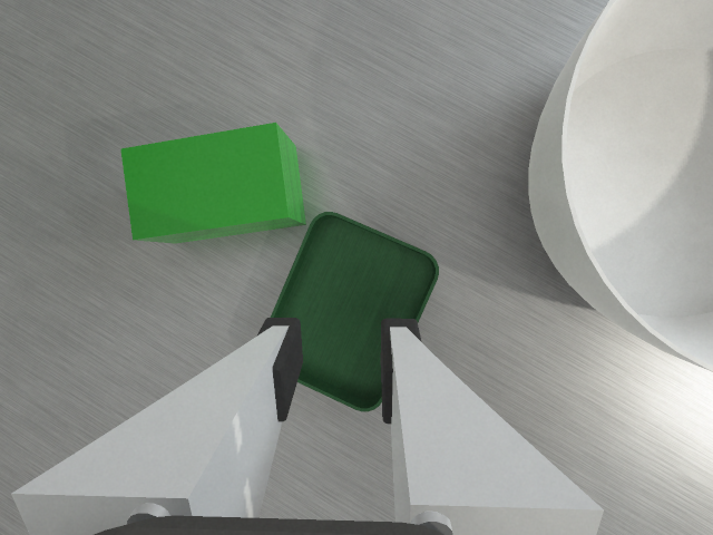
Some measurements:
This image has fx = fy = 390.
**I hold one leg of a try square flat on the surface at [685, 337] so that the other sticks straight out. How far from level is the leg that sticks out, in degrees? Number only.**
16

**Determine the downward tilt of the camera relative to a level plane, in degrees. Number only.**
85

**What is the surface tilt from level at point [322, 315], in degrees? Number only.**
0

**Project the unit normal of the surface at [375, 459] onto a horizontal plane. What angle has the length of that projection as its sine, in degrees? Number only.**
0

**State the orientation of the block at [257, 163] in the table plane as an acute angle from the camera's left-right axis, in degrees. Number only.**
8

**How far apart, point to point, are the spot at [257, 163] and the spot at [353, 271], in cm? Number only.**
7

